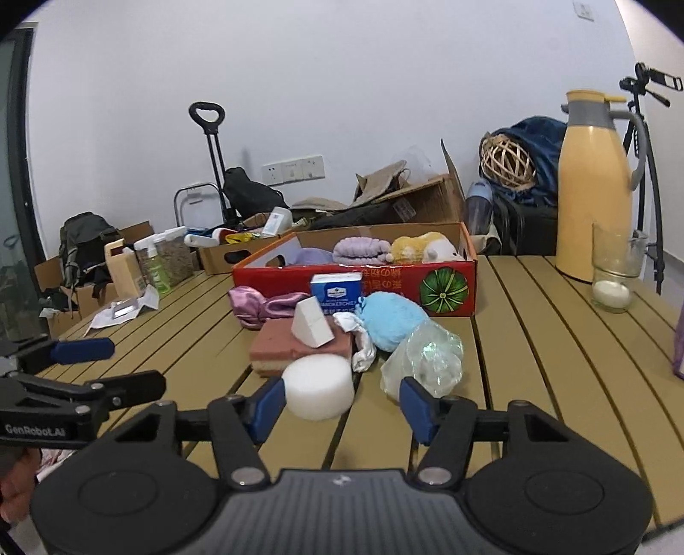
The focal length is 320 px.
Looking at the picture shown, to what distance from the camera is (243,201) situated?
976 mm

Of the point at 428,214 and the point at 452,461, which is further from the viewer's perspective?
the point at 428,214

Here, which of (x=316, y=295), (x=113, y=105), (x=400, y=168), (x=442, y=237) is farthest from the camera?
(x=113, y=105)

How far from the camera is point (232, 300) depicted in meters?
0.382

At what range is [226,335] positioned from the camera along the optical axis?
39.9 centimetres

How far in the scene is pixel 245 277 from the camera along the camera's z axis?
41.7 cm

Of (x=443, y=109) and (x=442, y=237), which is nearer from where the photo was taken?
(x=442, y=237)

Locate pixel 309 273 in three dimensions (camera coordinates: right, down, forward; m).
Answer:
(-0.041, -0.044, 0.386)

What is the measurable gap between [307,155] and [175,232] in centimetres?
64.4

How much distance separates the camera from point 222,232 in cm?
69.6

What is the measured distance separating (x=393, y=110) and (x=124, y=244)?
0.927 metres

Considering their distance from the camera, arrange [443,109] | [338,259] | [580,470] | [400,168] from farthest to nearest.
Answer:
[443,109]
[400,168]
[338,259]
[580,470]

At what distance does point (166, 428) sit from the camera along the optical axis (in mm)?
70

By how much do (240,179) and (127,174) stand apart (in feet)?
2.841

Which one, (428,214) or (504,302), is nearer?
(504,302)

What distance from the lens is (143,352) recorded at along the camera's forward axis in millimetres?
386

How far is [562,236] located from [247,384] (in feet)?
1.640

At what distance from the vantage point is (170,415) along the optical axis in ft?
0.256

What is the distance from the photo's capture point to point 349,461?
0.201 meters

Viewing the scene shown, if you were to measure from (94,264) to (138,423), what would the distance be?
1.688 meters

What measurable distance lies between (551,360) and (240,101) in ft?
4.333

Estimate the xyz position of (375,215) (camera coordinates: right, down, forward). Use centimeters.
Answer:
(6.7, -19.2, 63.2)

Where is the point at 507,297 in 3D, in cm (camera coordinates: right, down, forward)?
(21.8, -1.5, 38.4)
